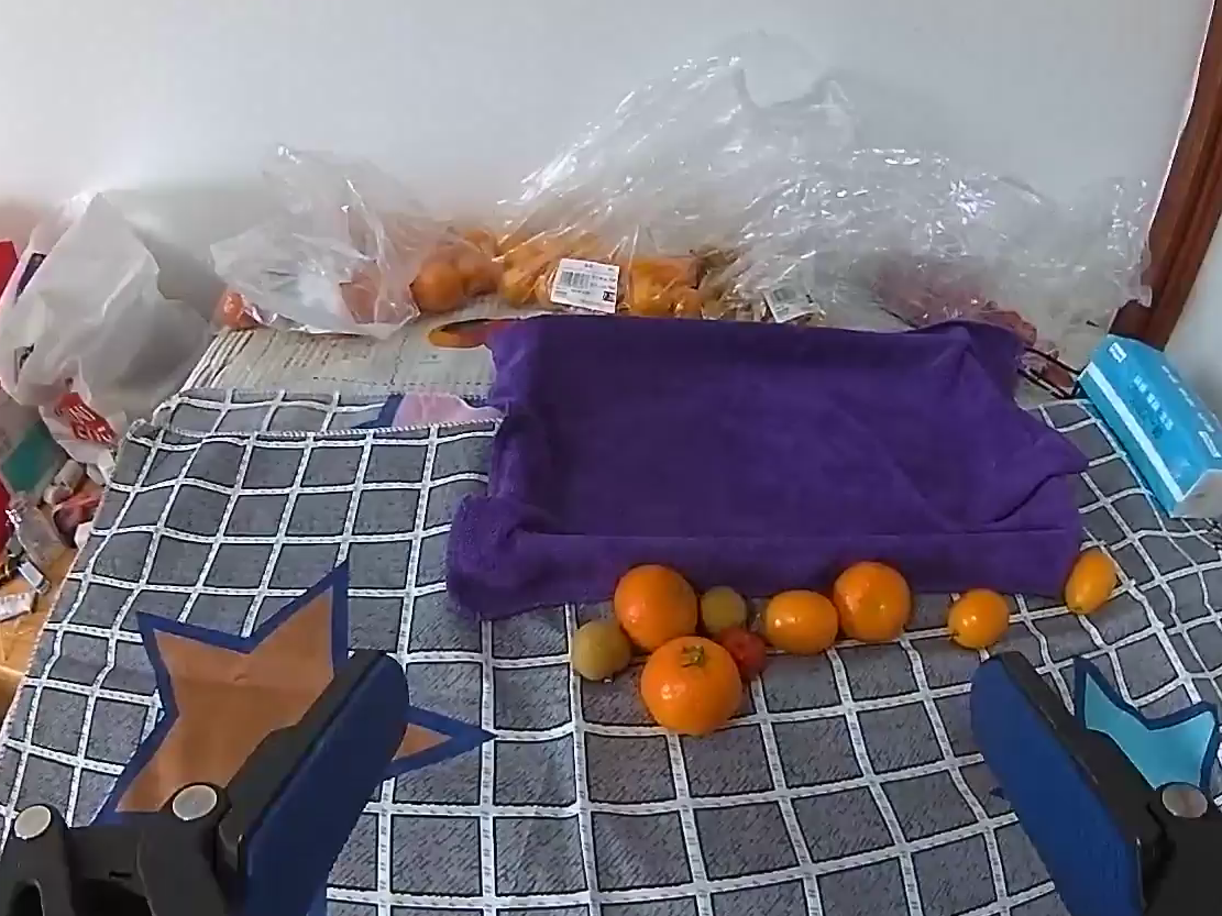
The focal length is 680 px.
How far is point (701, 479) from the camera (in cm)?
39.5
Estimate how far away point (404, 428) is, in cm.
40.0
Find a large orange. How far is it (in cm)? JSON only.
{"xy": [657, 605], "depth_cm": 29.4}
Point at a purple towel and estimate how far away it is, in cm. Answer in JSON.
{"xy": [748, 456], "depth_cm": 41.5}
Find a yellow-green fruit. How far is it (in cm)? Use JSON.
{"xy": [602, 650], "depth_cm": 28.7}
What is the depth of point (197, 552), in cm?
30.6
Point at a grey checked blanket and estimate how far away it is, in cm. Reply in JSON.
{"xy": [815, 913], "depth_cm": 21.8}
